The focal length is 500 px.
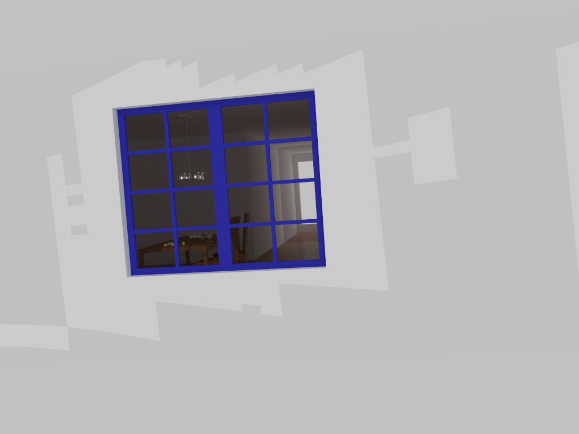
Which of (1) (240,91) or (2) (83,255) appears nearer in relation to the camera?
(1) (240,91)

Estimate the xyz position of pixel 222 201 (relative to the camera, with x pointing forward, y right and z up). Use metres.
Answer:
(4.20, -0.56, 0.13)

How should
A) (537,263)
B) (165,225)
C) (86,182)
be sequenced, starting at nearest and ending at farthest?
1. (537,263)
2. (86,182)
3. (165,225)

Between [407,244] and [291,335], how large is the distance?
47.0 inches

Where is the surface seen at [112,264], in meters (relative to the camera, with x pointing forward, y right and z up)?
(4.28, -1.51, -0.41)

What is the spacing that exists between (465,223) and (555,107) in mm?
1079

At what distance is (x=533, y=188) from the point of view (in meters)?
3.79

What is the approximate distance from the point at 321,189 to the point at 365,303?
974 millimetres

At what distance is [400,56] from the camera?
12.7ft

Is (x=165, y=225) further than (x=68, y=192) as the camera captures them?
Yes

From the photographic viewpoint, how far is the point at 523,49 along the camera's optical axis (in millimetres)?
3733

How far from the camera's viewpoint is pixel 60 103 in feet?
14.0

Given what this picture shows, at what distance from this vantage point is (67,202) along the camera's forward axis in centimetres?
430

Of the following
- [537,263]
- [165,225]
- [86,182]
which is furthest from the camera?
[165,225]

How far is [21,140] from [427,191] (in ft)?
11.3

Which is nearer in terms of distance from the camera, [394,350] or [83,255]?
[394,350]

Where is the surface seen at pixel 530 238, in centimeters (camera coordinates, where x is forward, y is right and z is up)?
(381, 183, -17)

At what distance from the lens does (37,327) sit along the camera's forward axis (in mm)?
4409

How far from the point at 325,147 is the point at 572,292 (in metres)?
2.17

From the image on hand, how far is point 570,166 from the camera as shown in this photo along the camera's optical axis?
3.74 metres

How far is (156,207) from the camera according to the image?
9644 millimetres

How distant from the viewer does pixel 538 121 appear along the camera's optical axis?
148 inches

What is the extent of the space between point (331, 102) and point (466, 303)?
6.22ft
